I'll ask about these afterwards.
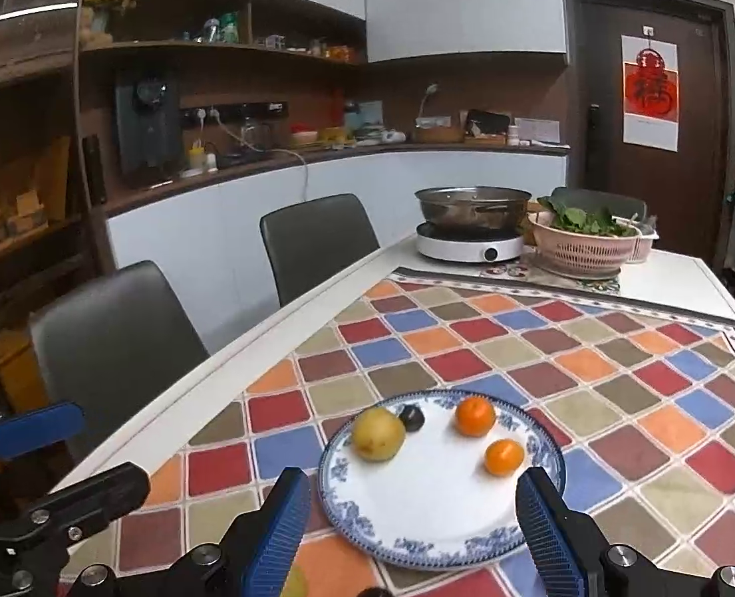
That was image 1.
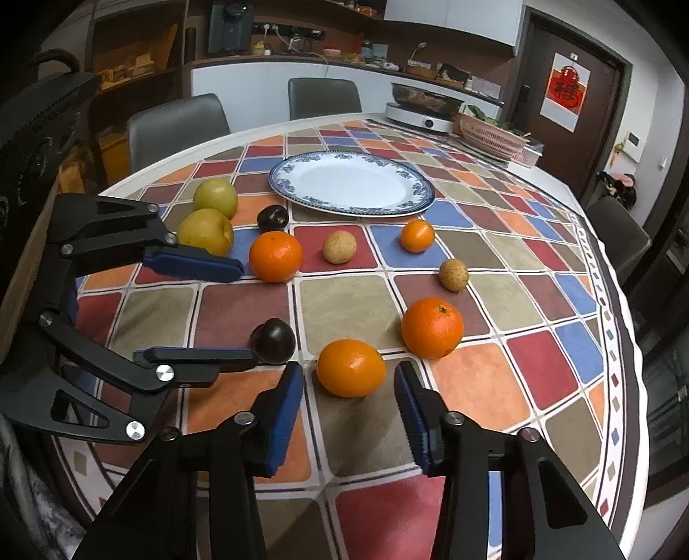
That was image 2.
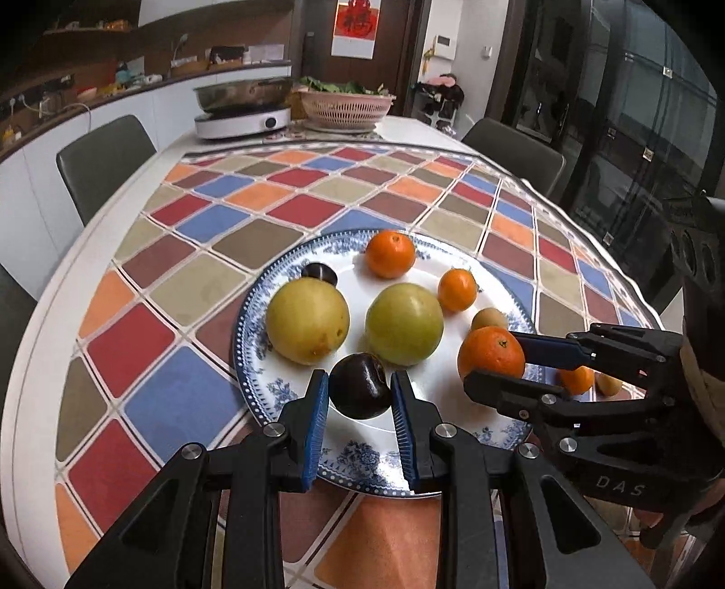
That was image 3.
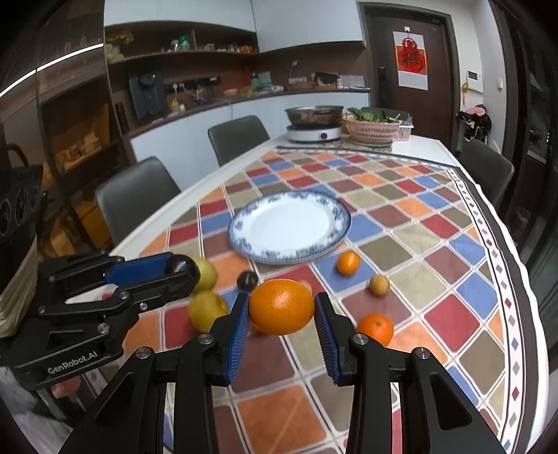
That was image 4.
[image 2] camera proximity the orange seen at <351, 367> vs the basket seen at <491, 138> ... orange
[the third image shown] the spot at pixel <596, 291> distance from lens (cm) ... 27.3
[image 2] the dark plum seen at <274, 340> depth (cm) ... 14.0
